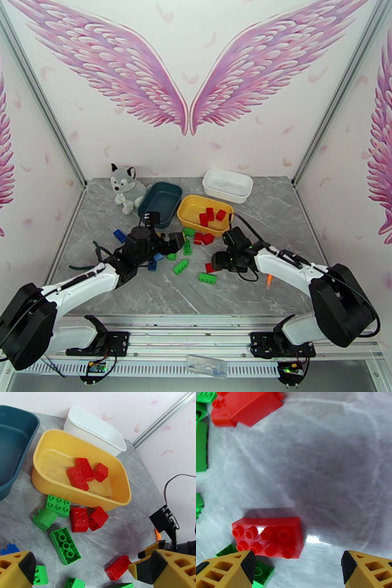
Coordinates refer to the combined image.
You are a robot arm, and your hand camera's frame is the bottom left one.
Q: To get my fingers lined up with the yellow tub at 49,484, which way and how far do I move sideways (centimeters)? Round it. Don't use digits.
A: eight centimetres to the left
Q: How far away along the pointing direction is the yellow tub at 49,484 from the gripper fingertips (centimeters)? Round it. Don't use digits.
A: fifteen centimetres
